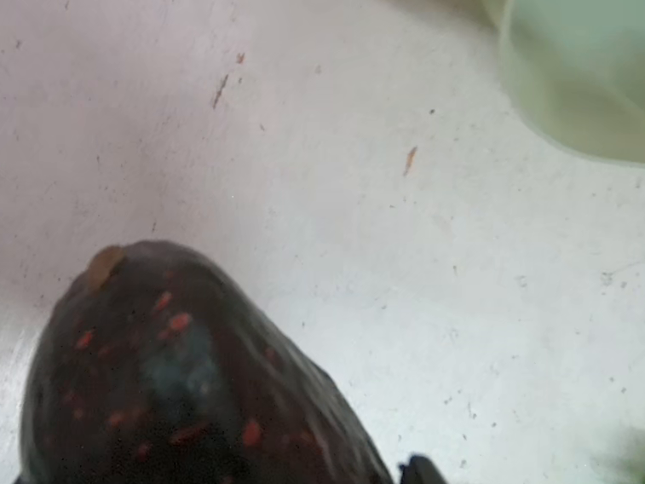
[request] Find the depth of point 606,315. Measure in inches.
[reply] 9.5 in
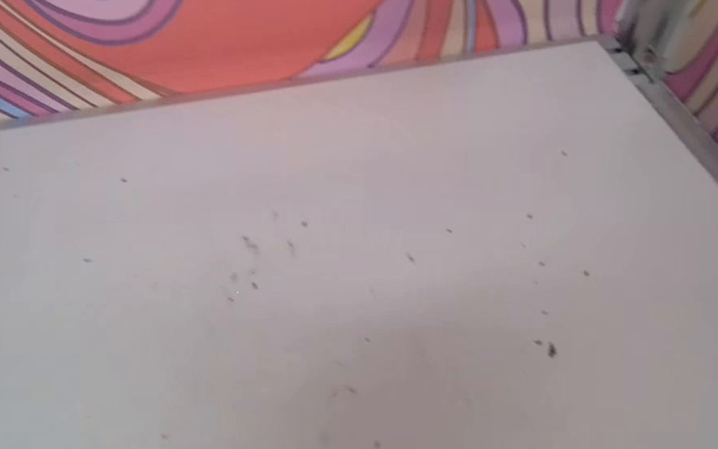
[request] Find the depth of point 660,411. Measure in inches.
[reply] 11.4 in
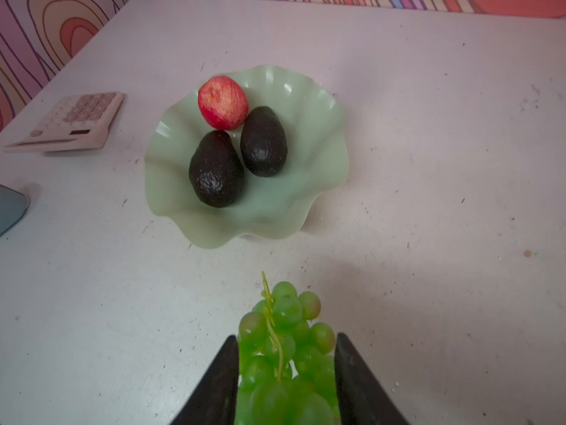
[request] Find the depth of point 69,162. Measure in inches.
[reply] 14.8 in
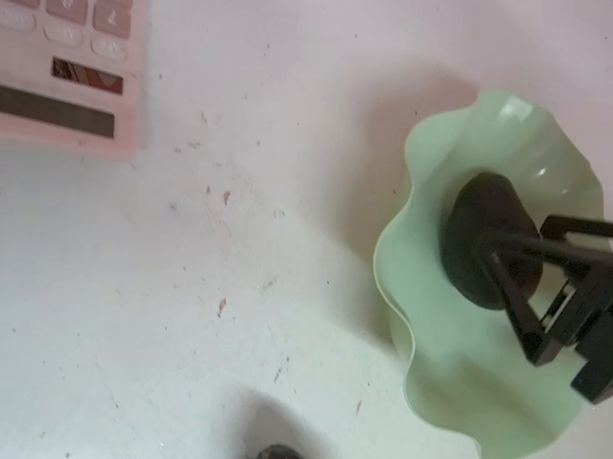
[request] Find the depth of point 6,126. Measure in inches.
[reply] 6.5 in
